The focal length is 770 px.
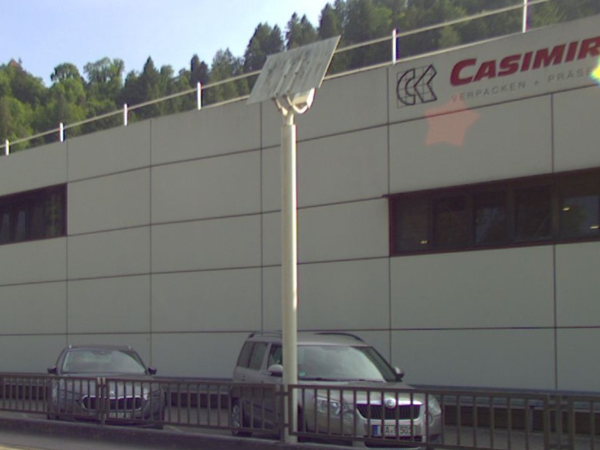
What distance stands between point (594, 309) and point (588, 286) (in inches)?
15.3

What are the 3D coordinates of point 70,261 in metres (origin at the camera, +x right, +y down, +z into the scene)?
(-6.19, 0.89, 20.34)

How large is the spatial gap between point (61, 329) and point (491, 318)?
11.1m

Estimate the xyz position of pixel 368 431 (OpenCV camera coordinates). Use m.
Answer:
(0.65, 1.93, 7.56)

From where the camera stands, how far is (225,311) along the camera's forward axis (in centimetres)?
1805

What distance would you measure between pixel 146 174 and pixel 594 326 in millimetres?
10434

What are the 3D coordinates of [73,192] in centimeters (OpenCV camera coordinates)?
(-612, -94, 2058)

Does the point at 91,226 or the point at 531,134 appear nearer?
the point at 531,134

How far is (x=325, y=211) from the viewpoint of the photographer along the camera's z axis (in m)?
17.3

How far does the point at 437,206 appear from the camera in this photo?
1636 cm

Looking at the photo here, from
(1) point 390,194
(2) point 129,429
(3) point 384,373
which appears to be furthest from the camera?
(1) point 390,194

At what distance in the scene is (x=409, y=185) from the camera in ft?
54.1

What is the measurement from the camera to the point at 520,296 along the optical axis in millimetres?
15233

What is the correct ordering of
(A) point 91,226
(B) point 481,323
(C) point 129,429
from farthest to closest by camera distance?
(A) point 91,226, (B) point 481,323, (C) point 129,429

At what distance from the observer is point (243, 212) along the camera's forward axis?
1819cm

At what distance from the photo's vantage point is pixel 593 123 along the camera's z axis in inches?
595

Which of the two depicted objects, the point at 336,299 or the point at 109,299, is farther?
the point at 109,299

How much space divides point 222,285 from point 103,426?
24.6ft

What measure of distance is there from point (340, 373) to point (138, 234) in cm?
914

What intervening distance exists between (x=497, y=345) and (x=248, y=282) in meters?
5.53

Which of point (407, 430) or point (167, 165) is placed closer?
point (407, 430)

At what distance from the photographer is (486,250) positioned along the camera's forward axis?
15653mm

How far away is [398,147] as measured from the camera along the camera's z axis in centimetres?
1669
